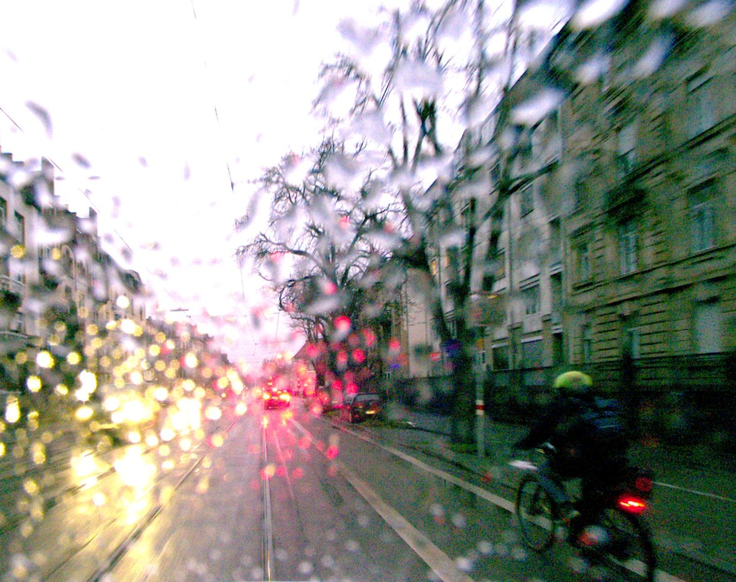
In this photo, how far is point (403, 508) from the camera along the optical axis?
6541 millimetres

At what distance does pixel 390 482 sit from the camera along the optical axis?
8.40 meters

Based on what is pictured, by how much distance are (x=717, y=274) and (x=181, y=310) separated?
3713 cm

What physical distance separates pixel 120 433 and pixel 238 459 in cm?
707

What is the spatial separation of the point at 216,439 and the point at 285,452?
4157mm

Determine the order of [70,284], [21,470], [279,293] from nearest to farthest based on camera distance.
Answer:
[21,470] < [279,293] < [70,284]

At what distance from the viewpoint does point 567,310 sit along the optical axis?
28.0m

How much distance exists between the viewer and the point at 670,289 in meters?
21.7

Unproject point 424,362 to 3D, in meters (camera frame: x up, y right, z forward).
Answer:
(-7.41, 5.38, 55.73)

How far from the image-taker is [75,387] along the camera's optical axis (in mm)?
28773

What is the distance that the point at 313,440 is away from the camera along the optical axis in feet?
48.2

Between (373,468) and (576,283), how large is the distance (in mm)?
20068

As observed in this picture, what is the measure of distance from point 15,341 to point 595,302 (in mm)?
33443

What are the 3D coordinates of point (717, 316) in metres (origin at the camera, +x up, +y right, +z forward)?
(-1.10, 11.15, 20.21)

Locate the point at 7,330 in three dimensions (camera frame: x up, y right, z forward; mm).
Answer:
(-2140, -23672, 29889)

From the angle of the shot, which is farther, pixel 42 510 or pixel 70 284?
pixel 70 284

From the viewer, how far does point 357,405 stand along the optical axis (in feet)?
77.6

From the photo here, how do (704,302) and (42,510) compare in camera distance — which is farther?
(704,302)

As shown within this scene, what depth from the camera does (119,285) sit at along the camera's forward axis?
192 ft

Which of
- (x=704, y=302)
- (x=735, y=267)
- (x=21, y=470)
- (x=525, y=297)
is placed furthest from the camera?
(x=525, y=297)

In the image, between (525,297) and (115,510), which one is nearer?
(115,510)

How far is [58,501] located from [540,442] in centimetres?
611

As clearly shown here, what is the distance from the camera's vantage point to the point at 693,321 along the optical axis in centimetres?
2083
